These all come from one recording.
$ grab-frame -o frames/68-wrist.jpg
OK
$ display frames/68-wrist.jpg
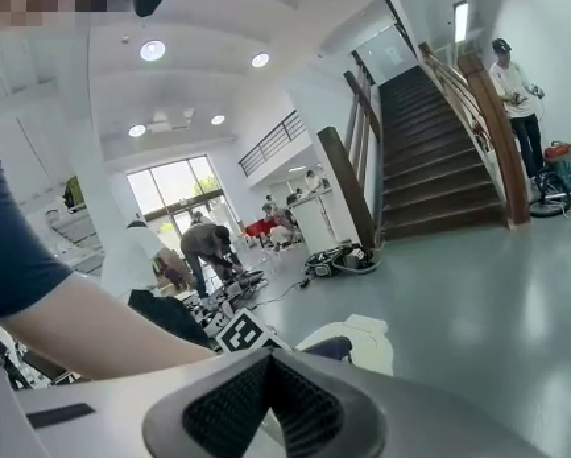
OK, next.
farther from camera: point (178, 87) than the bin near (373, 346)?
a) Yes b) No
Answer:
a
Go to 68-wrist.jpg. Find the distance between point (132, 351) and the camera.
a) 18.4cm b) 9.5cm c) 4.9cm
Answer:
a
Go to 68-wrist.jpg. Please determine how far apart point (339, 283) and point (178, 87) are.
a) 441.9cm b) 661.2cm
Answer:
b
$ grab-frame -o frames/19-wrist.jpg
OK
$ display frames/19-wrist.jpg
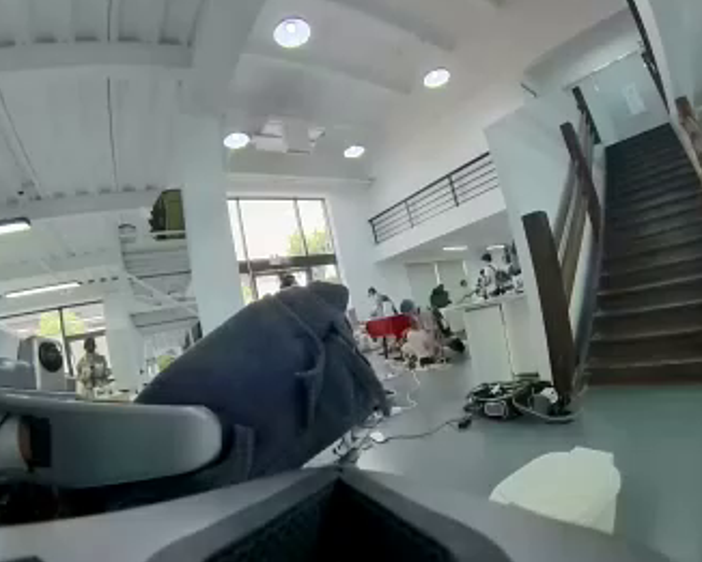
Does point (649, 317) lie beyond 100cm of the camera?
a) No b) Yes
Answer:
b
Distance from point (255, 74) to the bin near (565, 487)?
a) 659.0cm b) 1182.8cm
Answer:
a
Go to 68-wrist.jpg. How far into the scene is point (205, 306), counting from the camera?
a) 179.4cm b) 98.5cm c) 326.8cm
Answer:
a
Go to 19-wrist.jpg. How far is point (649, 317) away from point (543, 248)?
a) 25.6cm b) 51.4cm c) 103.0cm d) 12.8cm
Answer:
c
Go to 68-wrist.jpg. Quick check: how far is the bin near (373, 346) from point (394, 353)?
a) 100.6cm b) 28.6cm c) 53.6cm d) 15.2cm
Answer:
c
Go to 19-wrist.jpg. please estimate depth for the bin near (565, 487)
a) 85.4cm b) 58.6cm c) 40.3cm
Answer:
b
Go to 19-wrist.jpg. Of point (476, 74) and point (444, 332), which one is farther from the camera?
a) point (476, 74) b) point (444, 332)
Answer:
a
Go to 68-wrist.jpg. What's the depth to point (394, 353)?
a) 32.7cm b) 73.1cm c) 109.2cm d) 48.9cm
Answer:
b
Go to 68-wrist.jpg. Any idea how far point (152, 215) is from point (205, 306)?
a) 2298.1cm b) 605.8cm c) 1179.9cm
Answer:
b
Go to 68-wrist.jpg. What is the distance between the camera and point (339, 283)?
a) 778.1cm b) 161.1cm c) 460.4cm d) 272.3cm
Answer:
b
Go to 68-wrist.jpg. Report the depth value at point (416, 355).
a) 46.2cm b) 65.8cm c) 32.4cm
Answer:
b
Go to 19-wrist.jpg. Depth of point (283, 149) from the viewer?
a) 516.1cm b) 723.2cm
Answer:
b
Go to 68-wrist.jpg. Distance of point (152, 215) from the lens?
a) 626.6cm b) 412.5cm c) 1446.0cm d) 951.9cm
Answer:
a
